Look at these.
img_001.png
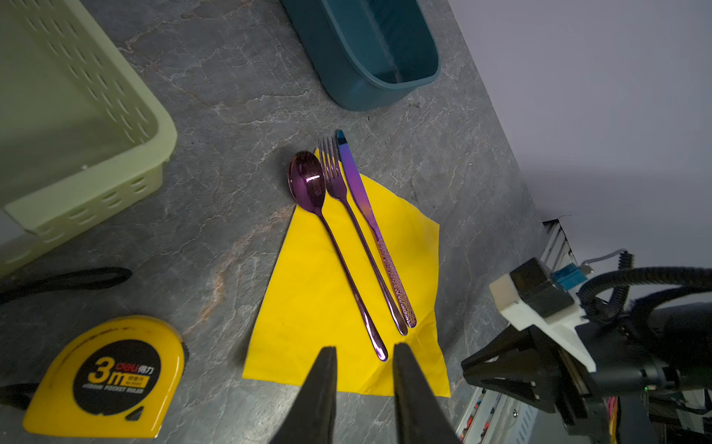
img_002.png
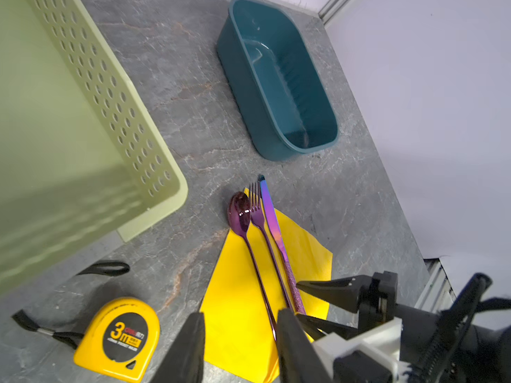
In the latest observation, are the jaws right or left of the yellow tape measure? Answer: right
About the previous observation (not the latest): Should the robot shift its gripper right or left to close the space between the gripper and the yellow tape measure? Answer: left
